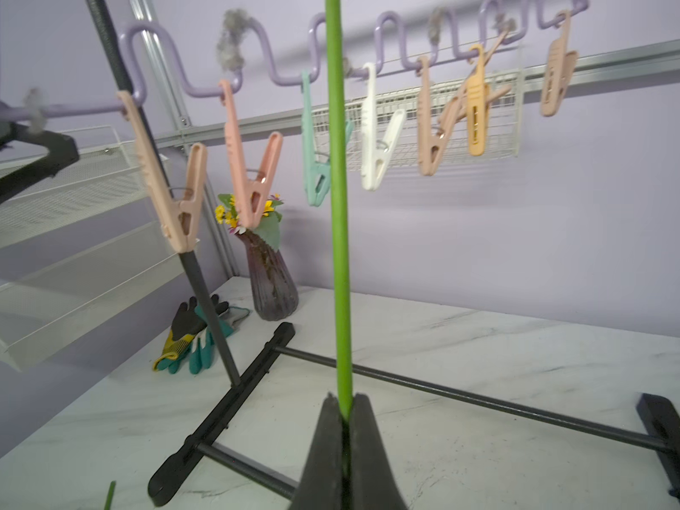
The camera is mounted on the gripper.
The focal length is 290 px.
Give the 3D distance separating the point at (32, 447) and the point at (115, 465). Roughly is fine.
182mm

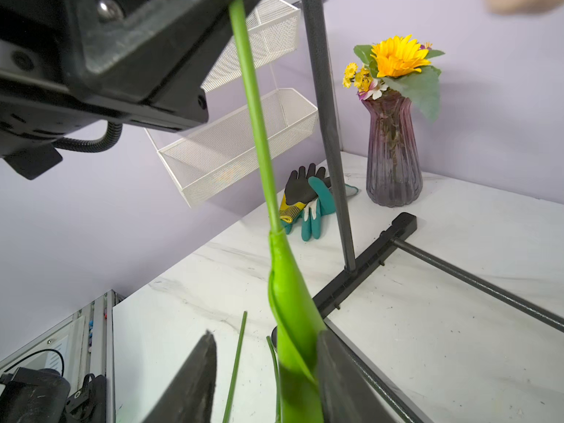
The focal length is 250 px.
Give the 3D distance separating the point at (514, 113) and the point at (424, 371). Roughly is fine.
407mm

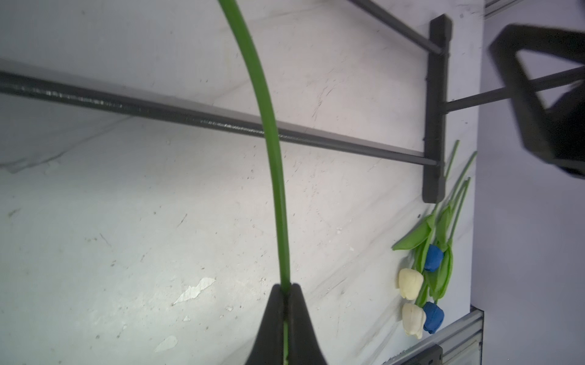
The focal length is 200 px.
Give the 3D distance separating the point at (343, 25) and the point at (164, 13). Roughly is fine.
214mm

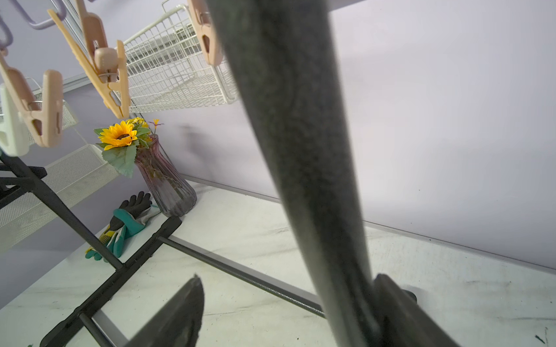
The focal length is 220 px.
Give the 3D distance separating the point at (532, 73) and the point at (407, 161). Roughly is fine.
157mm

